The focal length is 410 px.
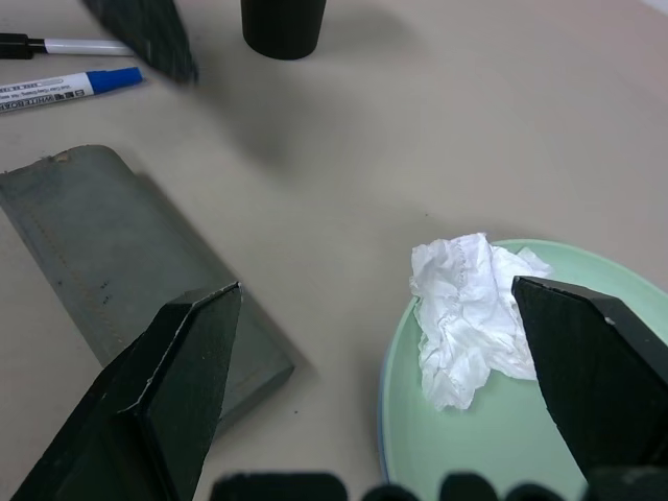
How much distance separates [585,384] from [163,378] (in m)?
0.070

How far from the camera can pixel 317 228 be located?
0.629ft

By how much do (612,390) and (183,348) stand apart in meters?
0.069

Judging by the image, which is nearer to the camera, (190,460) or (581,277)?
(190,460)

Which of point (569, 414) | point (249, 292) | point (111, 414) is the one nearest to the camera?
point (111, 414)

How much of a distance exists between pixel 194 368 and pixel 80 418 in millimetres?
18

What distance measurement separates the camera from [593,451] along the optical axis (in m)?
0.069

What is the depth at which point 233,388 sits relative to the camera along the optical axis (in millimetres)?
112

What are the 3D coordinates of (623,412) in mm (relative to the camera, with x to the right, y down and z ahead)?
(46, 25, 63)

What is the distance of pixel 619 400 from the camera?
63 mm

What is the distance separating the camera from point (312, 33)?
24.7 cm

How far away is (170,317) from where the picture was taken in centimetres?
6.9

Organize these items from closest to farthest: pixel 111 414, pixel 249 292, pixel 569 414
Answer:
pixel 111 414 < pixel 569 414 < pixel 249 292

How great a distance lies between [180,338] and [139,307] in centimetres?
7.2

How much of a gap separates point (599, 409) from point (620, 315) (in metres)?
0.016

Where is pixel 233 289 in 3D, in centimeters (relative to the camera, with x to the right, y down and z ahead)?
(-2.3, 0.9, 9.8)

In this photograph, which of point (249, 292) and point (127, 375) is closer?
point (127, 375)

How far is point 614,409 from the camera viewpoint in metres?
0.065

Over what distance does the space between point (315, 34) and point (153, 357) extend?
24.1cm

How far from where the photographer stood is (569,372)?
75 millimetres

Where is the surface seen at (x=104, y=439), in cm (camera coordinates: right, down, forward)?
(-2.9, 2.5, 5.2)

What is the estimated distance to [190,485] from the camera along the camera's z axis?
64 millimetres

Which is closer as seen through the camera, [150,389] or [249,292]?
[150,389]
